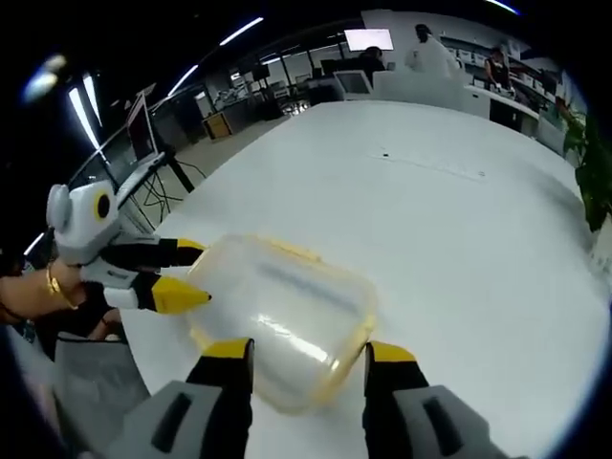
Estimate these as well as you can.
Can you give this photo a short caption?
Grippers at a plastic container
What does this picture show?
Yellow-tipped grippers are positioned around a translucent plastic container on a white table, with an office-like room and people in the background.
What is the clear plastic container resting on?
A white table
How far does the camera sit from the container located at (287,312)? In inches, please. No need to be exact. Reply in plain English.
The container located at (287,312) sits about 7 inches away.
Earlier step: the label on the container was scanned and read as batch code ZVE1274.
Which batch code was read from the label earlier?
The batch code read earlier was ZVE1274.
